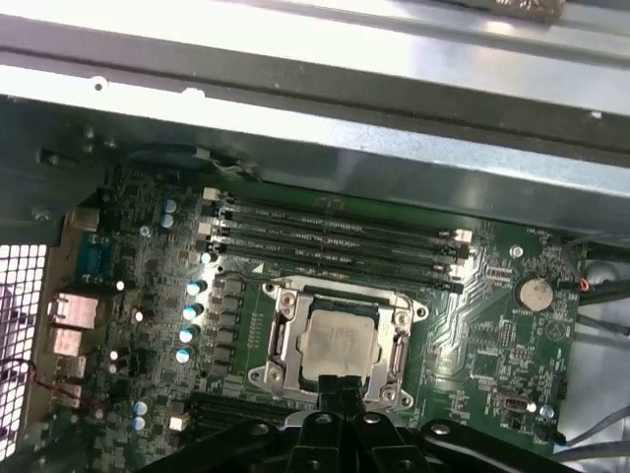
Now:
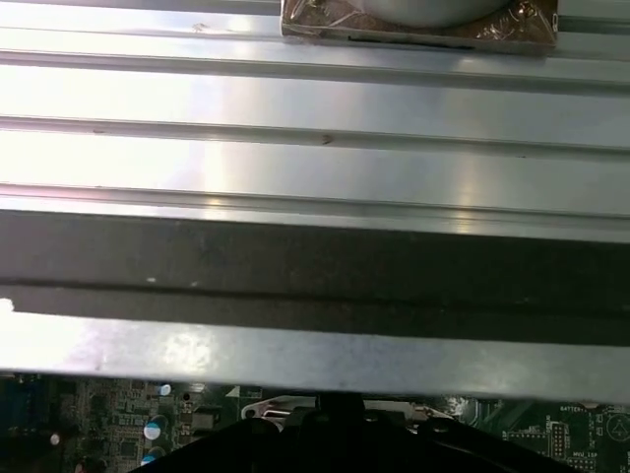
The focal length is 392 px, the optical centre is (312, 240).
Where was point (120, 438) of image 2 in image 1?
[166, 294]
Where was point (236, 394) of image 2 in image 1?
[260, 270]
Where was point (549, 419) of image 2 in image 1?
[502, 318]
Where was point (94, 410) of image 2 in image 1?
[147, 271]
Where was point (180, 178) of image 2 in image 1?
hidden
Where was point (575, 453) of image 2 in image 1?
[518, 346]
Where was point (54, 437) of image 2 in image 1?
[120, 283]
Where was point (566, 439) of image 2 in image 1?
[513, 334]
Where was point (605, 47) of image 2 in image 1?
[605, 21]
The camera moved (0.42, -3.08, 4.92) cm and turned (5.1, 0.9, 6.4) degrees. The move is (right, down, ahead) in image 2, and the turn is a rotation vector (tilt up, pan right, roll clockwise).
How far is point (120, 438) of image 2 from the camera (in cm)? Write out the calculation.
In image 1: (166, 294)
Lens distortion: small
Corrected for the turn = (166, 294) rotated by (-5.1, -0.9, -6.4) degrees = (165, 347)
Disparity in y = 347 - 438 = -91 px
Pixels from centre = 347 - 240 = 107 px
Depth = (focal length · move down - pixels from centre · move ahead) / disparity = (392 · (-3.08) - 107 · 4.92) / (-91) = (-1207.36 - 526.44) / (-91) = -1733.8 / (-91) = 19.1 cm
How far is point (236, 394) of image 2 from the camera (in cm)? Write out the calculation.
In image 1: (260, 270)
Lens distortion: small
Corrected for the turn = (260, 270) rotated by (-5.1, -0.9, -6.4) degrees = (259, 312)
Disparity in y = 312 - 394 = -82 px
Pixels from centre = 312 - 240 = 72 px
Depth = (focal length · move down - pixels from centre · move ahead) / disparity = (392 · (-3.08) - 72 · 4.92) / (-82) = (-1207.36 - 354.24) / (-82) = -1561.6 / (-82) = 19.0 cm
